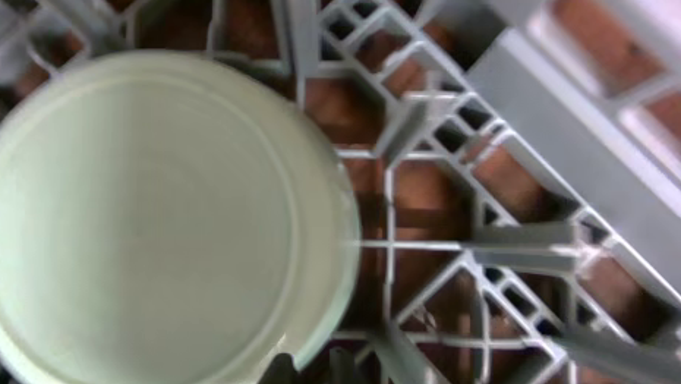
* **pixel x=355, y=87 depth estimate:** 20.7 centimetres
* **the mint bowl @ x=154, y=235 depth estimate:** 13.0 centimetres
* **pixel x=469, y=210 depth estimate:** 20.6 centimetres
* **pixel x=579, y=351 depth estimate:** 18.4 centimetres
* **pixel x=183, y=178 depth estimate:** 13.3 centimetres
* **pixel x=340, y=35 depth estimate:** 20.6 centimetres
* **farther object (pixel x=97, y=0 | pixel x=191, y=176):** pixel x=97, y=0
